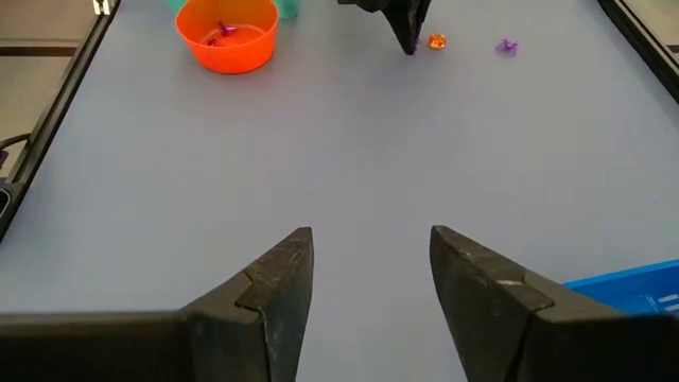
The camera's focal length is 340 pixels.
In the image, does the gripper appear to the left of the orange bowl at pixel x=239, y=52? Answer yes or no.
No.
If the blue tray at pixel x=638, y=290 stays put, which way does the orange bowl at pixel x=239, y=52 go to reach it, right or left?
Right.
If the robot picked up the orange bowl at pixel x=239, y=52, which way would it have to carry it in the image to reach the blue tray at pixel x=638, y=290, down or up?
Down.
